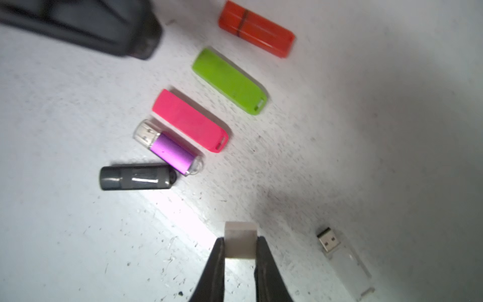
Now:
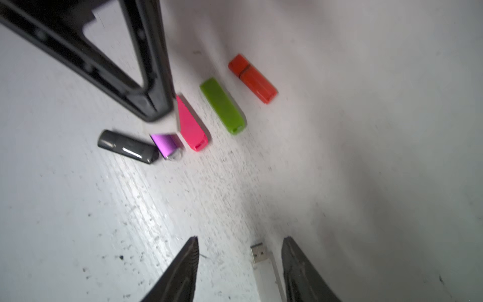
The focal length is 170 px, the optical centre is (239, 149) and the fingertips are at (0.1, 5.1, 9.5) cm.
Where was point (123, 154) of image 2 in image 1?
[135, 188]
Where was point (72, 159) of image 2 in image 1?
[82, 213]
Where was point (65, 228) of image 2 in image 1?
[109, 285]
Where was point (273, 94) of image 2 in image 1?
[289, 41]
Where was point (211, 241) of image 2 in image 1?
[270, 245]
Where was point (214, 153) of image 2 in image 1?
[240, 146]
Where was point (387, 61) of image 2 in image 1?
out of view
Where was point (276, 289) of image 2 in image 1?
[361, 270]
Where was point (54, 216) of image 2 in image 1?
[93, 278]
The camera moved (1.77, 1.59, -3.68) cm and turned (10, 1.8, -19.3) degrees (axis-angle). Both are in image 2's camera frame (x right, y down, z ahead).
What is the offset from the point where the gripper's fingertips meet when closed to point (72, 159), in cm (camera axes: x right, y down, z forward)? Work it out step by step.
Match in image 1: (82, 213)
Lens distortion: small, but non-square pixels can throw off triangulation
Depth by eye: about 15.9 cm
Right of the camera: about -15.7 cm
Down from the camera: about 0.8 cm
Offset = (right, down, depth) - fingertips = (-15.7, 0.8, 15.9) - (0.1, 5.1, 9.5) = (-15.8, -4.3, 6.4) cm
Would closing now pinch that exact spot? no
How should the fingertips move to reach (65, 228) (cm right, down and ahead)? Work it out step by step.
Match in image 1: (109, 285)
Lens distortion: small
Corrected for the turn = (109, 285) rotated by (-10, -1.8, 19.3) degrees = (29, 281)
Shift in y = 281 - 228 = 53 px
Pixels from centre = 281 - 149 = 132 px
Depth = (focal length * move down - pixels from centre * move ahead) / shift = (170 * 1.59 - 132 * (-3.68)) / 53 = (270.3 - (-485.76)) / 53 = 756.06 / 53 = 14.3 cm
Right of the camera: about -14.8 cm
Down from the camera: about 6.2 cm
Offset = (right, down, depth) - fingertips = (-14.8, 6.2, 14.3) - (0.1, 5.1, 9.5) = (-14.9, 1.1, 4.8) cm
Would closing now pinch that exact spot? no
